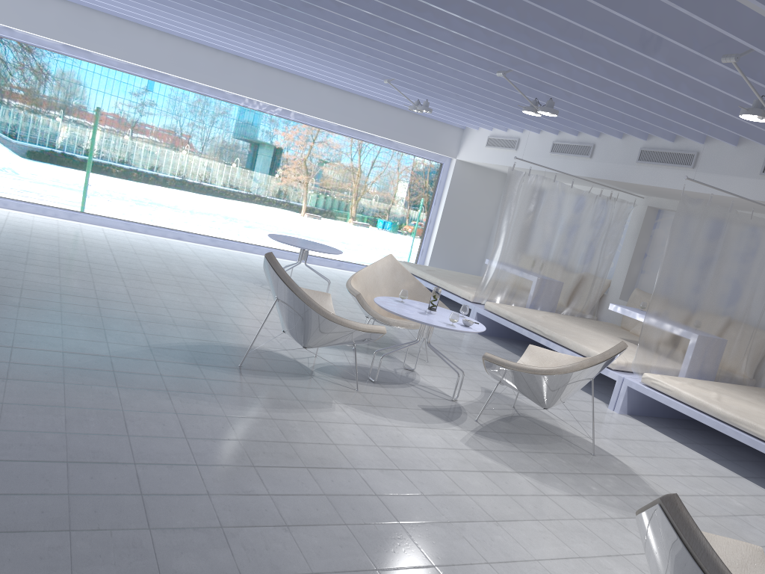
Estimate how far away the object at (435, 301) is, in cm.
475.6
